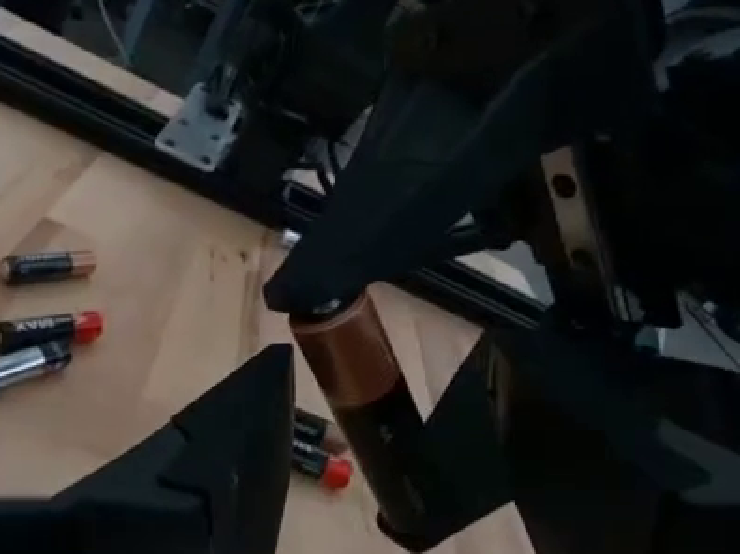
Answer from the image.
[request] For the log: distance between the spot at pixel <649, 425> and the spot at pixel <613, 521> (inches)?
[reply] Best guess: 0.5 in.
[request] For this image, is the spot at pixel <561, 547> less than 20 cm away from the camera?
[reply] yes
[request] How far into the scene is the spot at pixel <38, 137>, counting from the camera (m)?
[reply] It's 0.419 m away.
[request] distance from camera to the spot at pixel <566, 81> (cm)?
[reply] Its depth is about 11.2 cm.
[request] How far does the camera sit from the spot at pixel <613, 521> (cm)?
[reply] It's 7.0 cm away.
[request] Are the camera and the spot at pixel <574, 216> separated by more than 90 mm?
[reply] yes
